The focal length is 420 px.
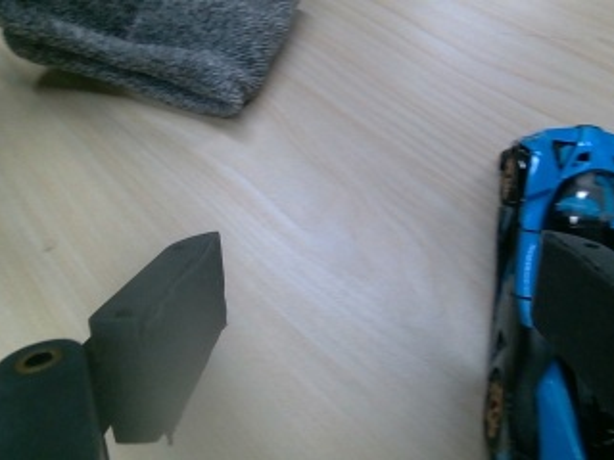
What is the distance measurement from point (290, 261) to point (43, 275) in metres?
0.104

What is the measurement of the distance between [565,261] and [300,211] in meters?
0.116

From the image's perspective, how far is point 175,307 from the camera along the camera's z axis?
6.4 cm

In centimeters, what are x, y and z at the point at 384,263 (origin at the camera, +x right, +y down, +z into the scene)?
(3.1, 1.3, 16.5)

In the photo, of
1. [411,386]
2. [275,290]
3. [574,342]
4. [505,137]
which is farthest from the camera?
[505,137]

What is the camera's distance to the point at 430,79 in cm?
21.3

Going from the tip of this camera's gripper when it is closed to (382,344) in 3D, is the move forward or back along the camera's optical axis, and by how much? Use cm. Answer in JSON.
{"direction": "forward", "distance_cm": 3.9}

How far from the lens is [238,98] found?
0.659 ft

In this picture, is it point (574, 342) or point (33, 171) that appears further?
point (33, 171)

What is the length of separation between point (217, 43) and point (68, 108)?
3.63 inches

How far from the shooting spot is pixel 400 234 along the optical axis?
17.1 cm

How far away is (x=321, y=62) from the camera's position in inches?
9.03

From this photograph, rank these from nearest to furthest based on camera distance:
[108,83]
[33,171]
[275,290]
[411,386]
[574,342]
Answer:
[574,342] < [411,386] < [275,290] < [33,171] < [108,83]

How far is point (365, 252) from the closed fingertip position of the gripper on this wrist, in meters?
0.058

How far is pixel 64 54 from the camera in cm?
22.6

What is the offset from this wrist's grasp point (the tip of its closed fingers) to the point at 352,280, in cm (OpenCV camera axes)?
(-0.1, 1.4, 5.2)

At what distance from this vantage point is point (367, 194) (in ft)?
0.598

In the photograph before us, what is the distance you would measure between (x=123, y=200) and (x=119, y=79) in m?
0.071

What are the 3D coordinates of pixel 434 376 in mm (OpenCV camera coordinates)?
(45, 51, 142)

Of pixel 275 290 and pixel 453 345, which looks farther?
pixel 275 290

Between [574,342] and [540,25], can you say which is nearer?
[574,342]

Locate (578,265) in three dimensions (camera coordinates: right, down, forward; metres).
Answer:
(0.053, 0.007, 0.077)

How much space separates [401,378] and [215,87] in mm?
150

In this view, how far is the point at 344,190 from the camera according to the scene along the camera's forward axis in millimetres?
185

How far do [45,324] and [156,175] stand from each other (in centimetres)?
7.7

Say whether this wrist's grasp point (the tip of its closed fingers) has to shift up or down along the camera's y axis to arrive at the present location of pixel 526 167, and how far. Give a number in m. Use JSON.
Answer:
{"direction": "up", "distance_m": 0.030}

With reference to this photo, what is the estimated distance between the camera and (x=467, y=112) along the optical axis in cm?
19.9
